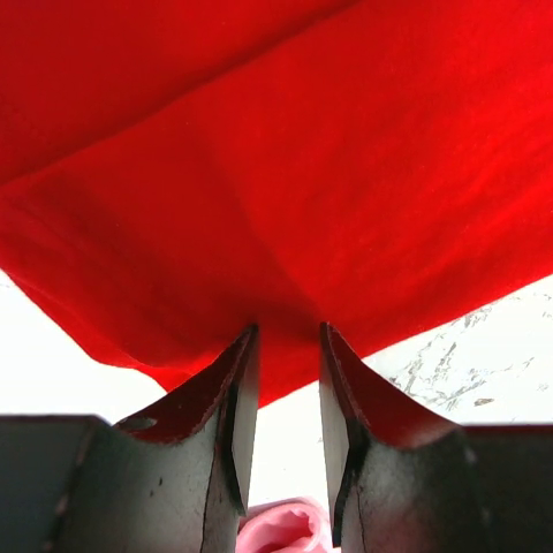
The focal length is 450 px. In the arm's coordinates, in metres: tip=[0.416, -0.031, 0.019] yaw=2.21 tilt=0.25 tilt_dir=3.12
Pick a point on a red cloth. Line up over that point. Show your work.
Red cloth: pixel (187, 172)
Going straight down, the gripper lands at: (286, 333)
Gap right in the image ≈ -0.024 m
Gap up in the image ≈ 0.060 m
Image right, in the arm's axes = (cos(yaw), sin(yaw)) = (cos(2.21), sin(2.21)) = (-0.597, 0.803)
Image up, in the arm's axes = (-sin(yaw), cos(yaw)) = (-0.803, -0.597)
Move = gap right × image right + gap up × image up = -0.024 × (-0.597, 0.803) + 0.060 × (-0.803, -0.597) = (-0.034, -0.055) m
Goal = tip + move = (0.416, -0.031) + (-0.034, -0.055) = (0.382, -0.086) m
Distance to move = √((-0.034)² + (-0.055)²) = 0.065 m
Lined up before moving (within 0.02 m)? 0.065 ≥ 0.02, so no
